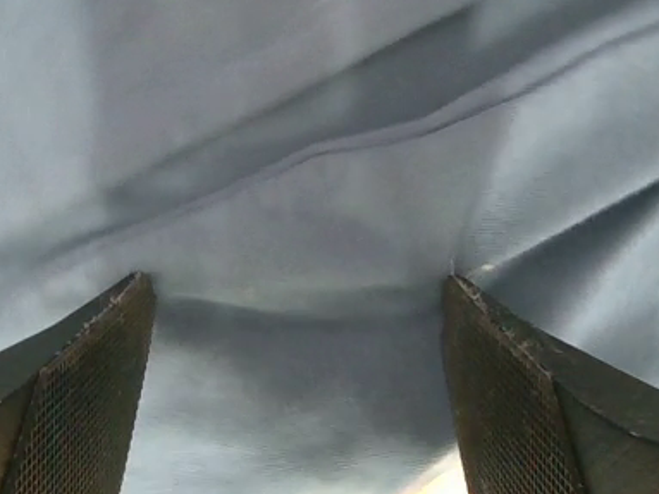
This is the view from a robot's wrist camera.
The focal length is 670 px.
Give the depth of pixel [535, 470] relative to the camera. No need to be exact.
Roughly 9 centimetres.
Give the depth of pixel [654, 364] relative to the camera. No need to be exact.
Roughly 15 centimetres.
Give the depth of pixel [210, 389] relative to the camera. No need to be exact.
Roughly 16 centimetres.
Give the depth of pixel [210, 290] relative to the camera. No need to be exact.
Roughly 15 centimetres.
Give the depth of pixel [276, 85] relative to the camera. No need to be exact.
Roughly 12 centimetres.
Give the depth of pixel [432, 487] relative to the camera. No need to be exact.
Roughly 18 centimetres.
